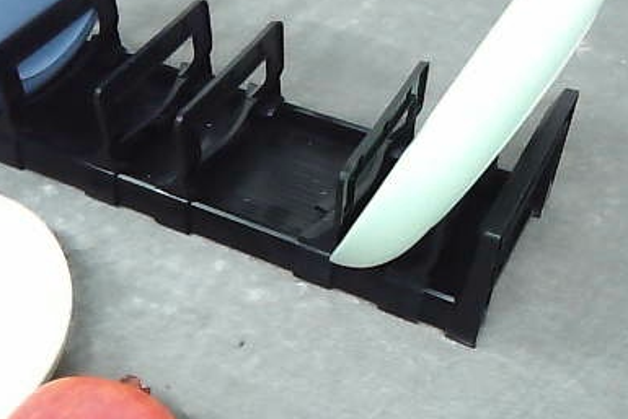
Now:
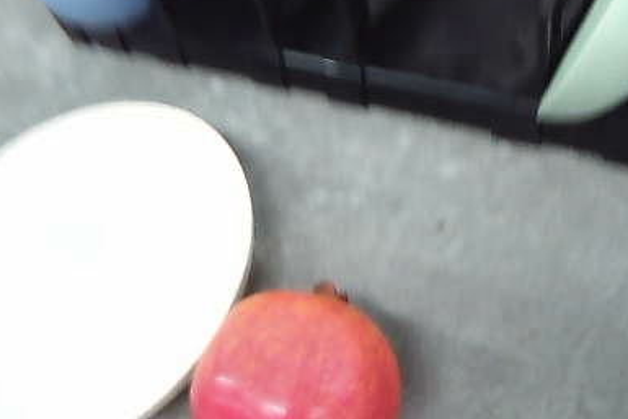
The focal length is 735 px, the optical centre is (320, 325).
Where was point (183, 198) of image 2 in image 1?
out of view
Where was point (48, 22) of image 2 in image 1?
out of view
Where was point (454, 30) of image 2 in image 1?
[271, 183]
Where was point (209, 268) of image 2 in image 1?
[14, 354]
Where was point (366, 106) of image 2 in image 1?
[188, 233]
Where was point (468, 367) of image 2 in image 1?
out of view
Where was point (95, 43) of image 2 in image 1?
out of view
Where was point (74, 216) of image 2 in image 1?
out of view
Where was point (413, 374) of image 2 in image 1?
out of view
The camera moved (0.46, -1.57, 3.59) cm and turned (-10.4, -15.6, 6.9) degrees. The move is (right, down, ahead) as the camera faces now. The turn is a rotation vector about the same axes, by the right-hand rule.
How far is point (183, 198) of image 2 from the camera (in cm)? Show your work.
Match in image 1: out of view, so can't triangulate
Depth by eye ≈ 38.6 cm
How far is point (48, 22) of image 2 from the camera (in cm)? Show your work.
Match in image 1: out of view, so can't triangulate
Depth by eye ≈ 49.9 cm
